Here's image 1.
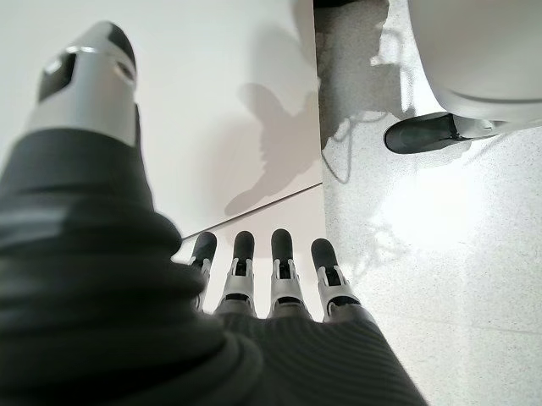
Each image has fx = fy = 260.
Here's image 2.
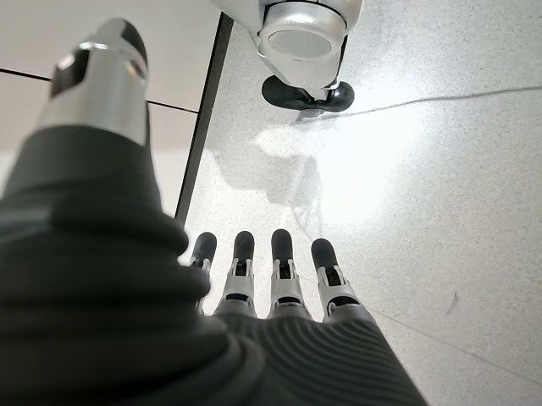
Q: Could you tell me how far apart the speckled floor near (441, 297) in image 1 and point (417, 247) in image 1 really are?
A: 107mm
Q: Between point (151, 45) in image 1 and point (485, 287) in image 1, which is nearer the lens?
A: point (151, 45) in image 1
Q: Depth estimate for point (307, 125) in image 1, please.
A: 456mm
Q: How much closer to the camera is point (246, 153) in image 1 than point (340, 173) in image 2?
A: 321mm
